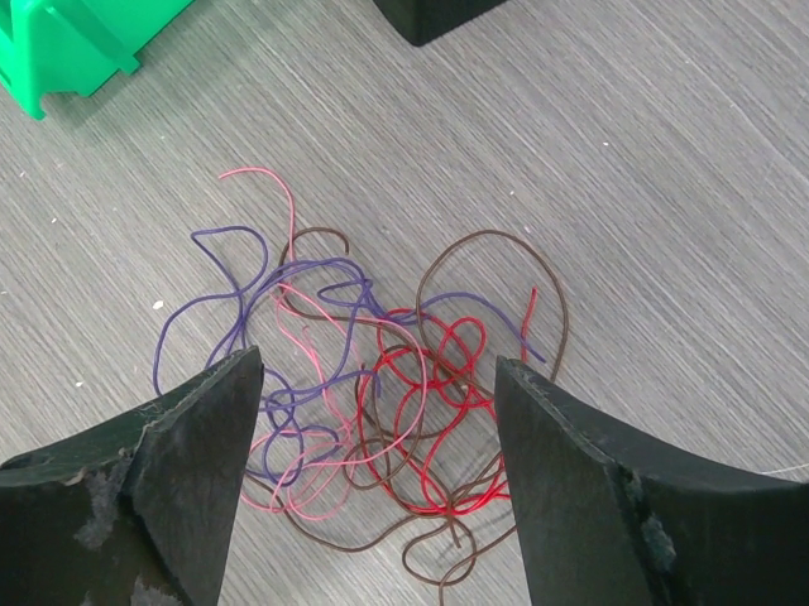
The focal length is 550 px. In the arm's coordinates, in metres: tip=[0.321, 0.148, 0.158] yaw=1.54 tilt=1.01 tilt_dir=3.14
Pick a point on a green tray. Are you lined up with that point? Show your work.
Green tray: pixel (53, 44)
Going straight down, the gripper lands at: (391, 371)
Gap right in the image ≈ -0.161 m
Gap up in the image ≈ 0.154 m
Image right, in the arm's axes = (cos(yaw), sin(yaw)) = (cos(1.54), sin(1.54)) = (0.031, 1.000)
Image up, in the arm's axes = (-sin(yaw), cos(yaw)) = (-1.000, 0.031)
Move = gap right × image right + gap up × image up = -0.161 × (0.031, 1.000) + 0.154 × (-1.000, 0.031) = (-0.159, -0.156) m
New position = tip + move = (0.321, 0.148) + (-0.159, -0.156) = (0.162, -0.008) m
Distance to move = √((-0.159)² + (-0.156)²) = 0.223 m
Lined up (within 0.02 m)? 0.223 ≥ 0.02, so no
